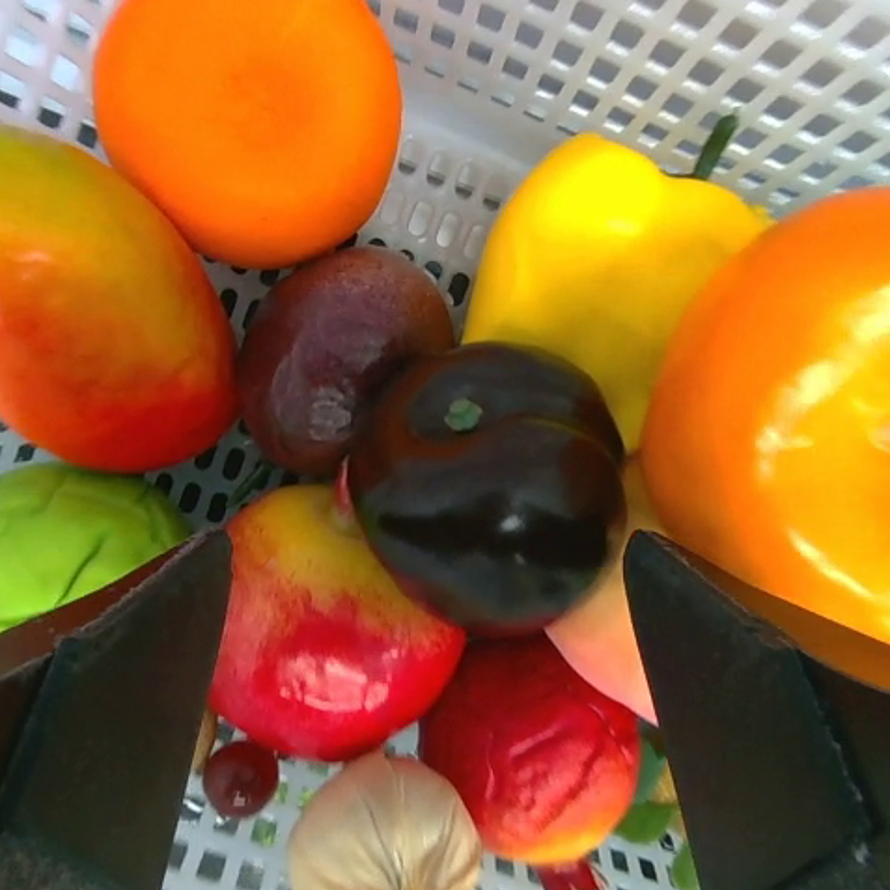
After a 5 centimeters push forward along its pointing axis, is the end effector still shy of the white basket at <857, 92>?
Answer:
Yes.
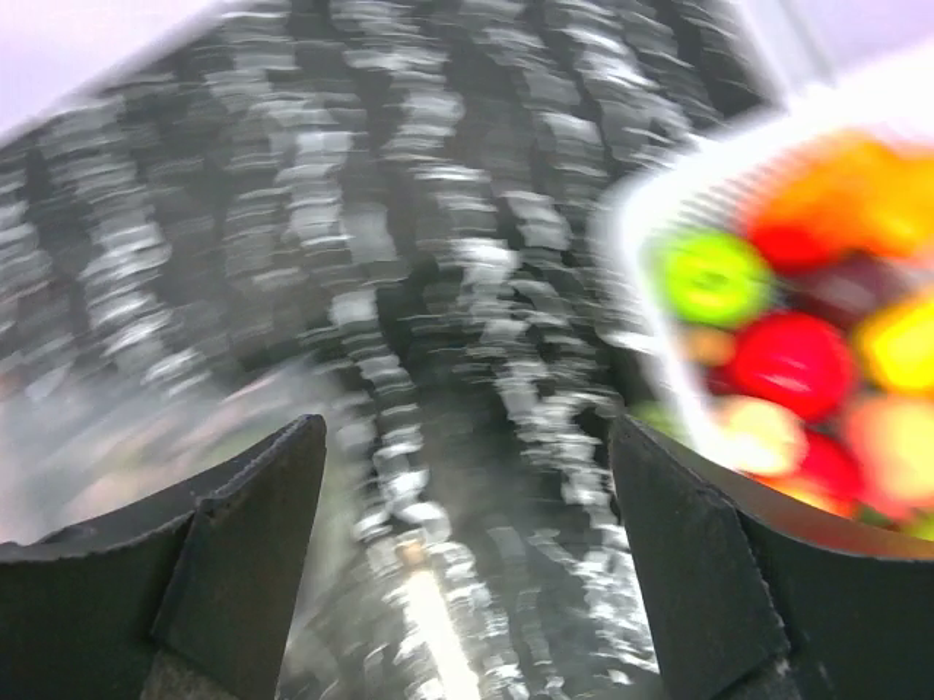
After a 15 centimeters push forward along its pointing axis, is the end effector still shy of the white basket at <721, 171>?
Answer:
Yes.
